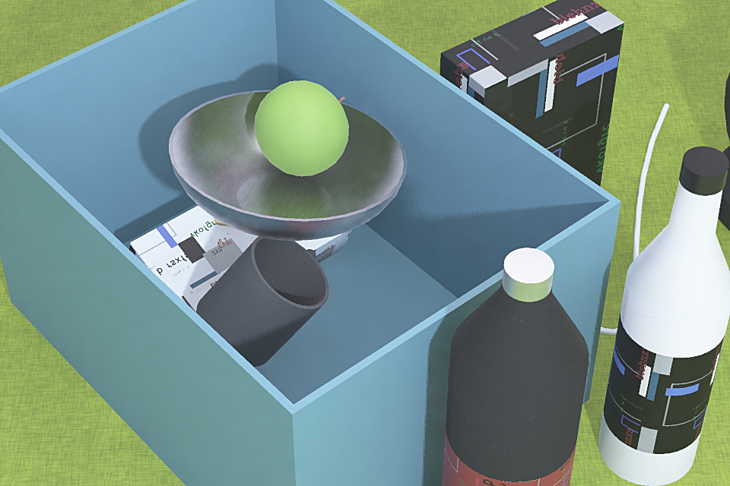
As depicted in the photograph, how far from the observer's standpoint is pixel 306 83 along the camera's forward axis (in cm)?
122.0

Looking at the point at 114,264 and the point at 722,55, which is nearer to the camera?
the point at 114,264

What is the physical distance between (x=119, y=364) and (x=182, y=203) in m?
0.26

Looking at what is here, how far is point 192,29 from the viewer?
1283 millimetres

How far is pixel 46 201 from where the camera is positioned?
1129mm

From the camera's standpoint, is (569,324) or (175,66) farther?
(175,66)

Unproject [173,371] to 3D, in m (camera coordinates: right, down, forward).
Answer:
(-0.135, 0.091, 1.086)

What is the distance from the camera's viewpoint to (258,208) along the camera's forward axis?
120.9 centimetres

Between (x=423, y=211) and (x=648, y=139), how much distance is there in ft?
0.97

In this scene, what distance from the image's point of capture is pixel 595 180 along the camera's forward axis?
137.4 cm

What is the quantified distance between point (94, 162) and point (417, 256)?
0.29 meters

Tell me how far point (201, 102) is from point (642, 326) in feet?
1.52

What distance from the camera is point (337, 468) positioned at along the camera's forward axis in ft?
3.38

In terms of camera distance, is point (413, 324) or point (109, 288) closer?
point (109, 288)

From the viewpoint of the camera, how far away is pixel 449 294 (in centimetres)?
132.8

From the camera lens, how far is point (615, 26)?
1.25 m

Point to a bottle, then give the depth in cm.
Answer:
(515, 384), 93.9 cm

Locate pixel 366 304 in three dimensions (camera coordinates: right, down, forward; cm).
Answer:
(0.1, 5.3, 131.9)
